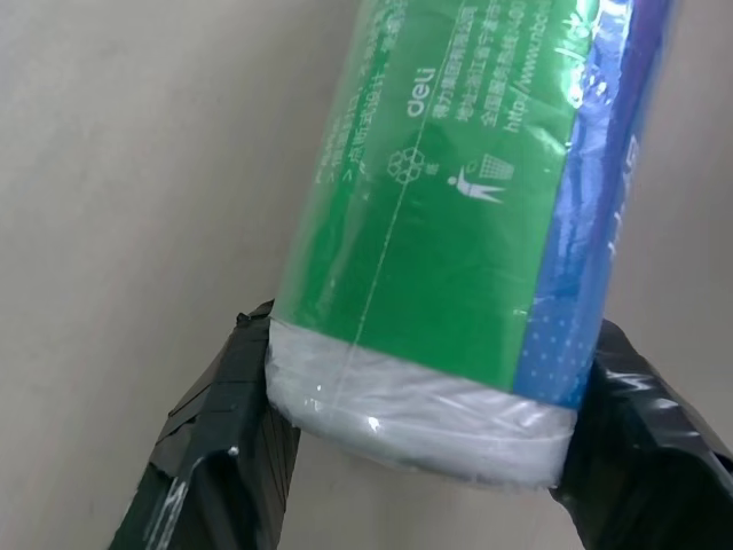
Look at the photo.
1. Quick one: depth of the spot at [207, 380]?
Roughly 6.6 cm.
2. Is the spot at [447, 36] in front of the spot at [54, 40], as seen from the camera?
Yes
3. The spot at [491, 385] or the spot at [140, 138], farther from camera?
The more distant is the spot at [140, 138].
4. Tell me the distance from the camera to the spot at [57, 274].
12.5 cm, roughly.
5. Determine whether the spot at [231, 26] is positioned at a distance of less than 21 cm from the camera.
Yes
